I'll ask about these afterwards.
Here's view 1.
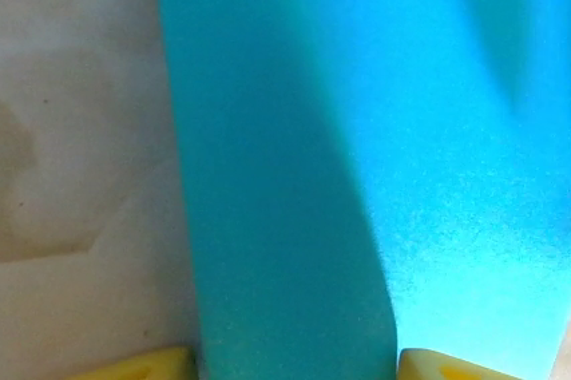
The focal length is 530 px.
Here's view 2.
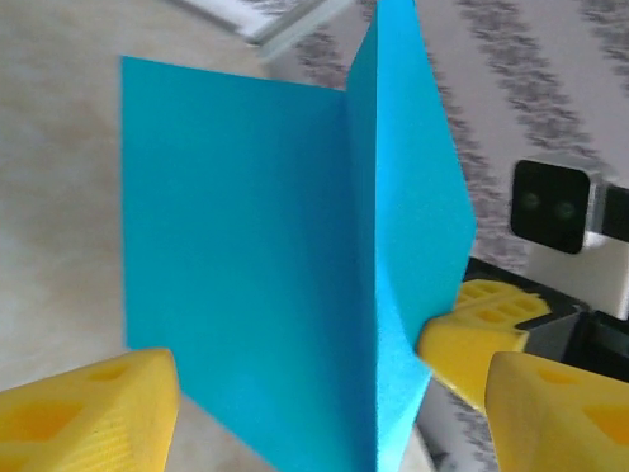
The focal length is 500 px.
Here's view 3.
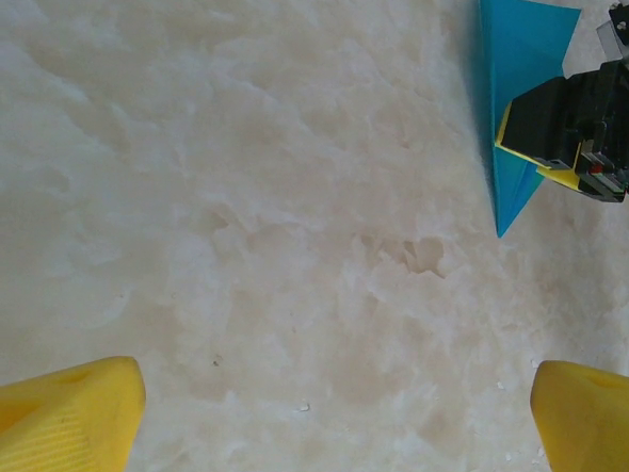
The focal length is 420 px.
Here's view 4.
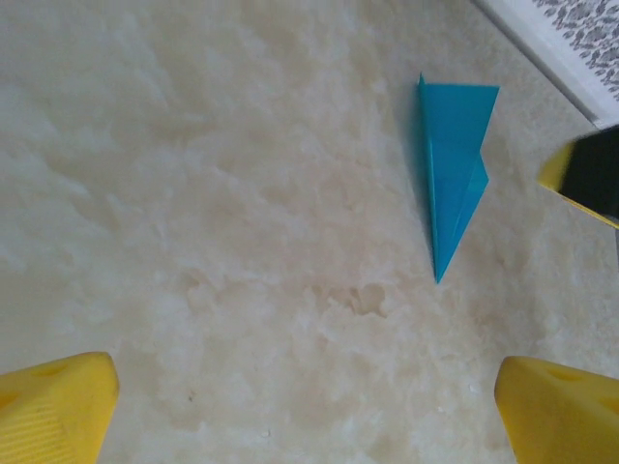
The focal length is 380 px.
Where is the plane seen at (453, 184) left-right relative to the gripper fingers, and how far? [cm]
Right: 14.1 centimeters
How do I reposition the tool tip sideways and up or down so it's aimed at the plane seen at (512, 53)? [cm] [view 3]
Right: 14.1 centimeters, up: 5.0 centimeters
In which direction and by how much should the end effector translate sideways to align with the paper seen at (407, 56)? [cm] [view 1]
Right: 2.0 centimeters
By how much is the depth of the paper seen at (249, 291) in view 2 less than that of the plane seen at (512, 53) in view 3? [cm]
15.2 centimeters
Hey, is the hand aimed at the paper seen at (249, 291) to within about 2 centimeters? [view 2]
No
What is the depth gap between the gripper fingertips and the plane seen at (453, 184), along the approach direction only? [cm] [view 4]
About 28.1 centimeters
